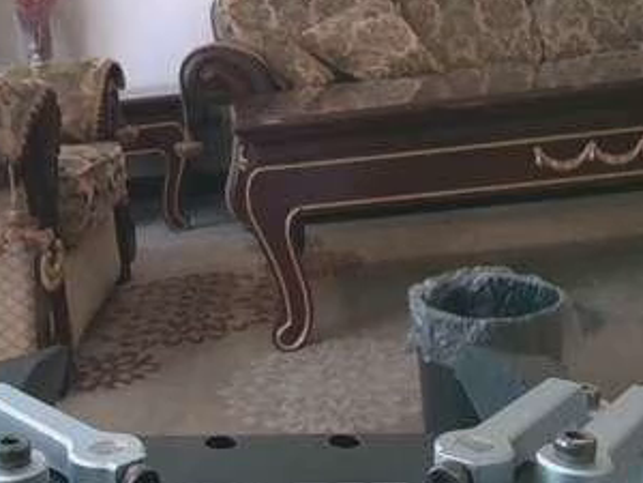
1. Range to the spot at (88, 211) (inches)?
72.3 inches
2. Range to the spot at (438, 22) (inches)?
134.8 inches
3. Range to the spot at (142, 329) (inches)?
81.2 inches
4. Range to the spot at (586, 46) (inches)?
132.2 inches
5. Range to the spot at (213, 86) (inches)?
112.2 inches
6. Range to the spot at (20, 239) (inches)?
55.7 inches
